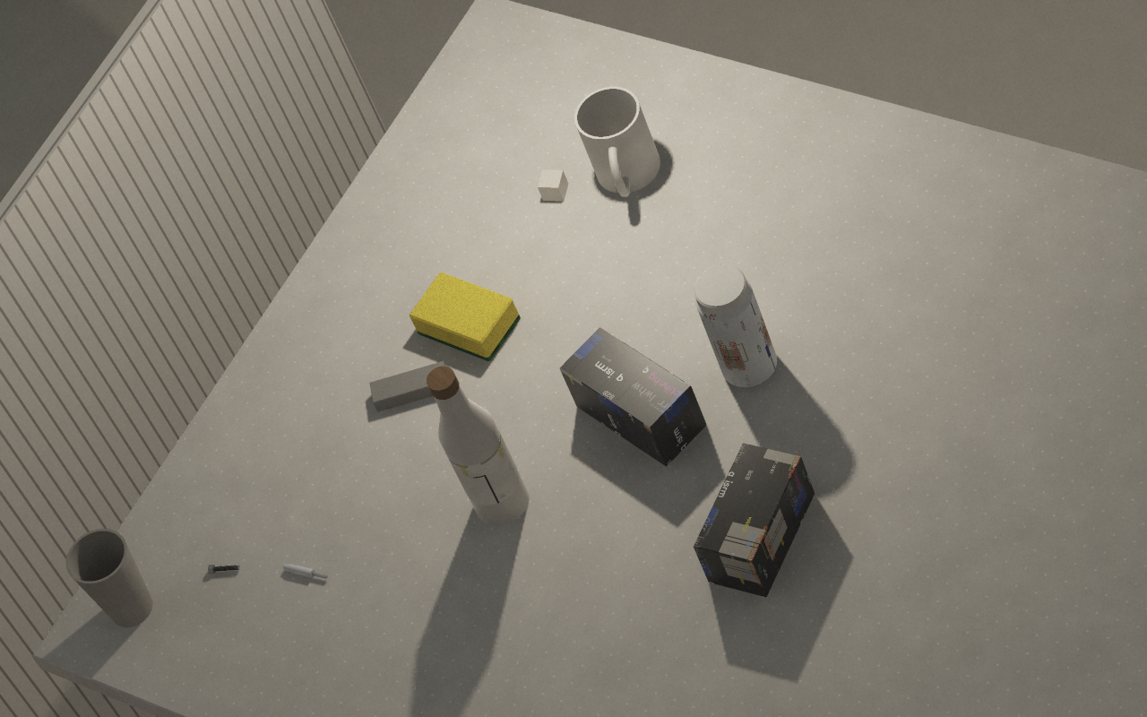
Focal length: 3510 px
**For this image, determine the depth of the cup at (110, 576). Answer in a sentence.**
The z-distance from the camera to the cup at (110, 576) is 367 cm.

**Need depth of the bolt at (214, 568) from the camera. Answer in a sentence.**
In this image, the depth of the bolt at (214, 568) is roughly 377 cm.

**Say how far the bolt at (214, 568) is from the cup at (110, 576). Answer in a sentence.**
The direct distance between the bolt at (214, 568) and the cup at (110, 576) works out to 14 cm.

**Checking: how far is the block at (401, 388) from my camera right now? Answer in a sentence.**
Looking through the camera, the block at (401, 388) is about 383 cm away.

**Taking depth into account, what's the distance between the jar at (735, 326) and the block at (401, 388)? Answer in a sentence.**
The real-world distance between the jar at (735, 326) and the block at (401, 388) is approximately 41 cm.

**Can you tell if the jar at (735, 326) is more than 600 cm away from the camera? Yes or no?**
no

